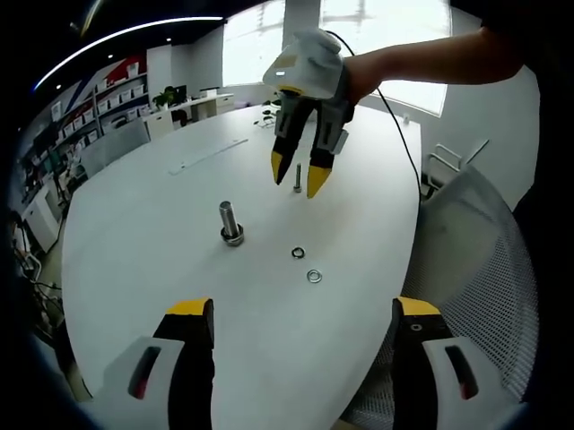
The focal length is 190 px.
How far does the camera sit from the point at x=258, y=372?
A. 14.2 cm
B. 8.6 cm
A
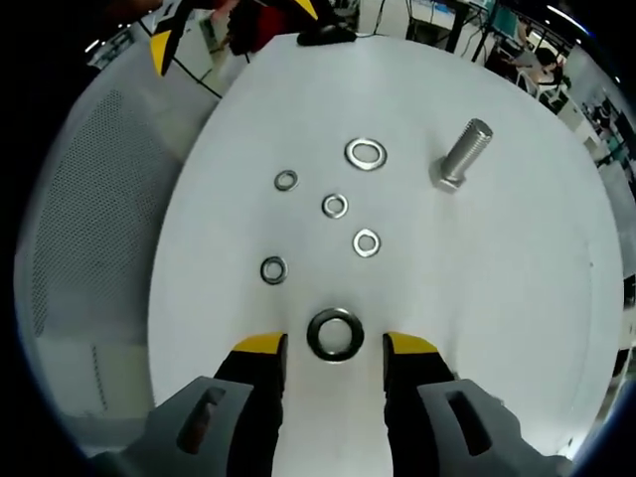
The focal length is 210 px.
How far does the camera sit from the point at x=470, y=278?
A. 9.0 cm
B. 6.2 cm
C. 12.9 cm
C
